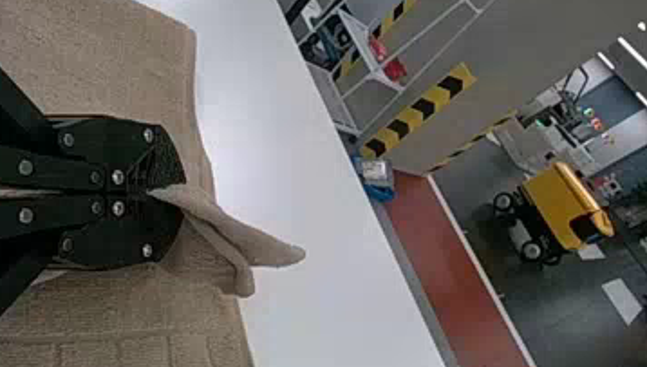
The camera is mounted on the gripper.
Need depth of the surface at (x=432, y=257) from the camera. Approx. 246.8 centimetres.
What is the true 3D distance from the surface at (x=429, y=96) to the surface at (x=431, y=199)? Approx. 97.8 centimetres.
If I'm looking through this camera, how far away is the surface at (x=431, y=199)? Approx. 298.5 centimetres.
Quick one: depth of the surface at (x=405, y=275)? Approx. 212.9 centimetres.
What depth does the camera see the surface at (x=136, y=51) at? Approx. 36.7 centimetres.
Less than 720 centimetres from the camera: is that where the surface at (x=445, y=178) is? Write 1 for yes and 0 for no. 1
